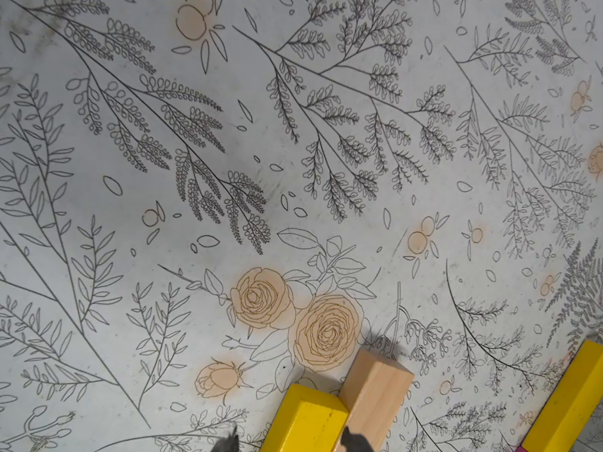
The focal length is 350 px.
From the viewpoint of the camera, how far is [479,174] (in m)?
0.198

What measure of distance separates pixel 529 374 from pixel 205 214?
24.9 cm

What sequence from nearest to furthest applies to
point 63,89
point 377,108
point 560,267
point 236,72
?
1. point 63,89
2. point 236,72
3. point 377,108
4. point 560,267

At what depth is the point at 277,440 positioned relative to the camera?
159 millimetres

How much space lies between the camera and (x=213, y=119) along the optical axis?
13.6cm

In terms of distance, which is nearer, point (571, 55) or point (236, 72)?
point (236, 72)

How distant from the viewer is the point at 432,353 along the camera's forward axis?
205 millimetres

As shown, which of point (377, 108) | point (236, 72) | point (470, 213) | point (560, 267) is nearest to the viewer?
point (236, 72)

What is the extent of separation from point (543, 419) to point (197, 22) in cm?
32.4

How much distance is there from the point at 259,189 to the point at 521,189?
0.160 metres

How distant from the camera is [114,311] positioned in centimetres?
13.1

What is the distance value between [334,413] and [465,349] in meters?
0.101

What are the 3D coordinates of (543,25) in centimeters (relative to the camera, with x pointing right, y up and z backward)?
(12.7, 9.8, -19.9)

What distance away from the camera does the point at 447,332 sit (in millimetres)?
207

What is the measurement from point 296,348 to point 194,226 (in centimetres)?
7.4

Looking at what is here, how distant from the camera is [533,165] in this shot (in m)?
0.214

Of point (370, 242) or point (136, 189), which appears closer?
point (136, 189)

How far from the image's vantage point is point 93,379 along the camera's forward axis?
0.131m

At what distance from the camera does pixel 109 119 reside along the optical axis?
0.400 ft

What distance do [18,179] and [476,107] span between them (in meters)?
0.203

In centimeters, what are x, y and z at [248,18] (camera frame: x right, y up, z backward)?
(-2.0, 7.3, -13.7)

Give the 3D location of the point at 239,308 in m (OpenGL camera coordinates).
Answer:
(-0.028, -0.035, -0.152)
